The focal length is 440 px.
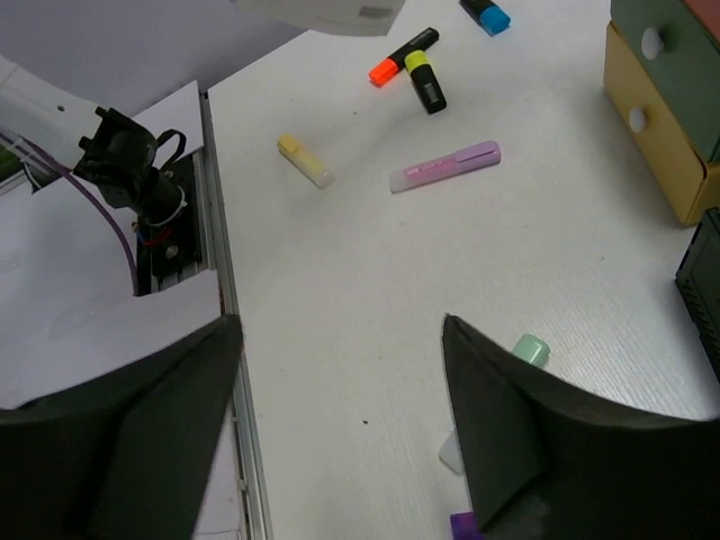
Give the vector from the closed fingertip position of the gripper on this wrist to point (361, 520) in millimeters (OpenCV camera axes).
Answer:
(7, 173, 191)

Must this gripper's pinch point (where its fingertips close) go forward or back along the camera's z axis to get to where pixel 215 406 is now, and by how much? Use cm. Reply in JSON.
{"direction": "back", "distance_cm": 2.3}

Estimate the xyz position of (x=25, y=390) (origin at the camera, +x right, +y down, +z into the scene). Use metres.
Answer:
(-0.430, 0.147, 0.559)

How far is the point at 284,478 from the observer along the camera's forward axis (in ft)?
1.24

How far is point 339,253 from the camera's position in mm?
473

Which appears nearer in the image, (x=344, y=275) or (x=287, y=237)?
(x=344, y=275)

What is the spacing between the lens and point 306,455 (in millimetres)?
381

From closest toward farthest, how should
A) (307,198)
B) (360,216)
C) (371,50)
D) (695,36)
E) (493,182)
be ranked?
(695,36) < (493,182) < (360,216) < (307,198) < (371,50)

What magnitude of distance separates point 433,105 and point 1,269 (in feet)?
2.43

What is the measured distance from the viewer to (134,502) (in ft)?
0.27

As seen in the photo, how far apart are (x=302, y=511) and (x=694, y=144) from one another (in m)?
0.40

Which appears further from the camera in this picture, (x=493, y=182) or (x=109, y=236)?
(x=109, y=236)

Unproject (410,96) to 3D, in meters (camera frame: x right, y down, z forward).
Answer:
(0.062, -0.226, 0.549)

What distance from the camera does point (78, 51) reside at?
69.0 cm

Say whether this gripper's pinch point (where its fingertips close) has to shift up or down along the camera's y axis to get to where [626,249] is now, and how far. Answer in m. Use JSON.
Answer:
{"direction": "up", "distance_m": 0.039}

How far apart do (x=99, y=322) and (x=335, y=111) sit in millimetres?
414

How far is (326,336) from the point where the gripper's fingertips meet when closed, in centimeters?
28.4

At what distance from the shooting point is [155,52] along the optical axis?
72.1cm

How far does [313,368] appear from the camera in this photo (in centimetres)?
41.9

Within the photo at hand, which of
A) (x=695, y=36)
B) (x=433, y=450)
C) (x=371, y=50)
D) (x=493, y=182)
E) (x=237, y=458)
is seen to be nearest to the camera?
(x=695, y=36)

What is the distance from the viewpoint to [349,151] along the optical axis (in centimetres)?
54.3

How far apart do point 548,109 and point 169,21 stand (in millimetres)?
598

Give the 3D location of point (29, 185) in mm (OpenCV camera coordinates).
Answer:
(-638, -177, 840)

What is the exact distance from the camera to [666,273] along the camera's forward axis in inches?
13.46

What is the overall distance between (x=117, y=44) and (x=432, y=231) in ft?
2.04

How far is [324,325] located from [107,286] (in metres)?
0.35

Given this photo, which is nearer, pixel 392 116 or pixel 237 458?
pixel 237 458
